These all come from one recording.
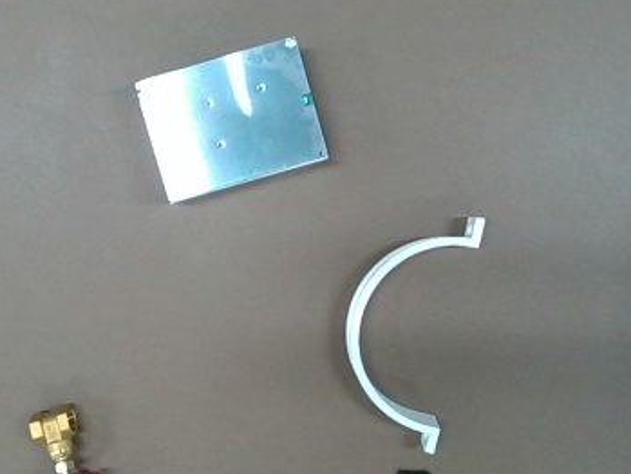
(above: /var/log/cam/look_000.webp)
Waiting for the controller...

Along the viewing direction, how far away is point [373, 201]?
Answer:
59.8 centimeters
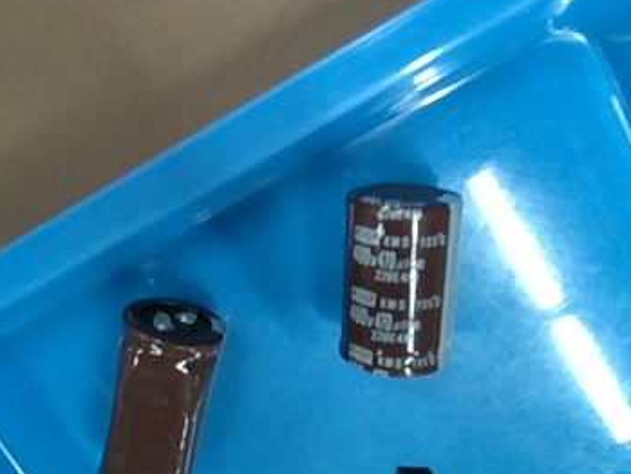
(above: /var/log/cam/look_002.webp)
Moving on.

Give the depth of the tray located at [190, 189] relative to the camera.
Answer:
16.6 centimeters
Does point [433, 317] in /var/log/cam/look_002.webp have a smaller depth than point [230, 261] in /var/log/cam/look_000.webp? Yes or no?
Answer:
Yes
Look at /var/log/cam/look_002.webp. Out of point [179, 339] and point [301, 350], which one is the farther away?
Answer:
Point [301, 350]
